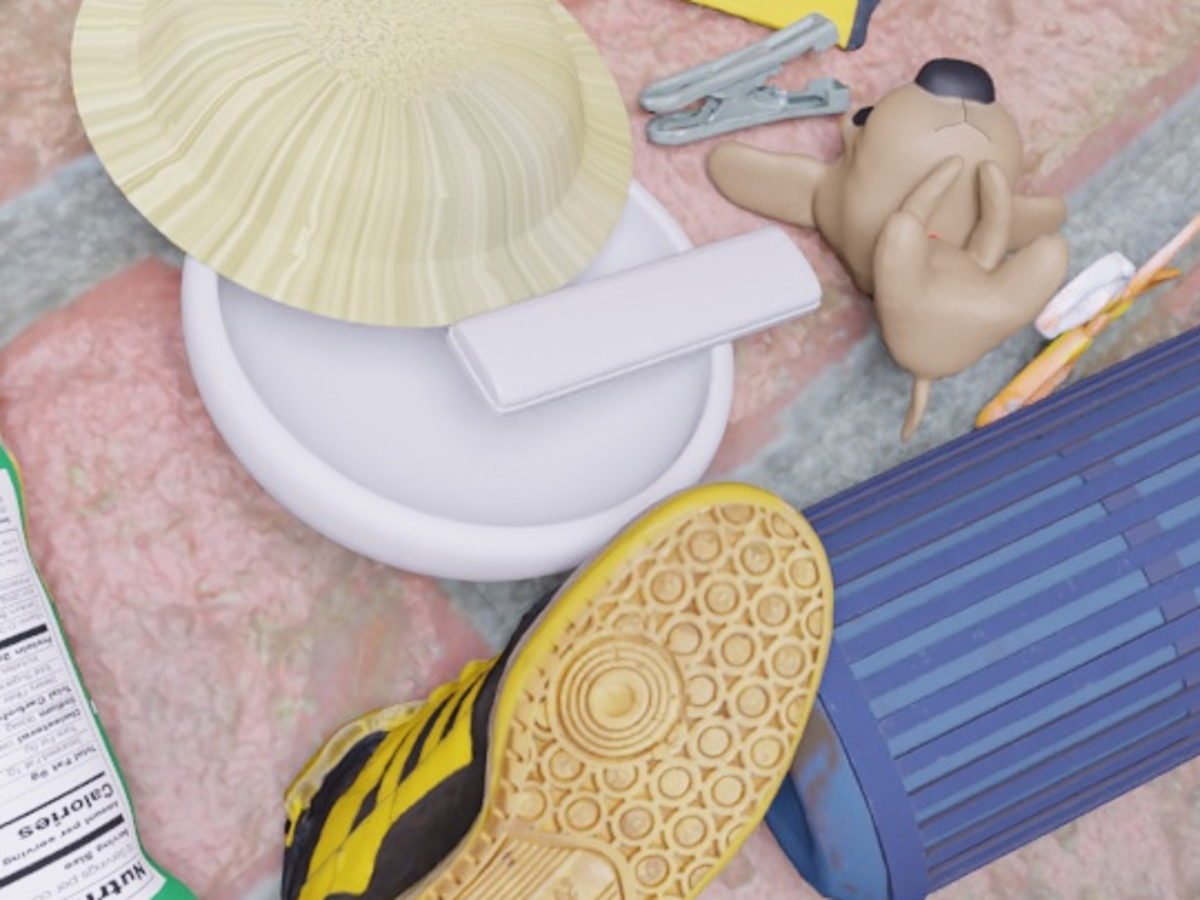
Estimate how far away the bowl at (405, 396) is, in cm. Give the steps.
Edge pixels: (193, 379), (732, 379)
Physical size ≈ 17.4 cm
Size in the image = 732 − 193 = 539 px
Focal length ≈ 2040 px
Depth = focal length × physical size / size in the image = 2040 × 17.4 / 539 = 65.9 cm
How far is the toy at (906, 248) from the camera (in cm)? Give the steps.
Edge pixels: (709, 151), (917, 429)
Physical size ≈ 11.6 cm
Size in the image = √((917 − 709)² + (429 − 151)²) = 347 px
Depth = focal length × physical size / size in the image = 2040 × 11.6 / 347 = 68.2 cm
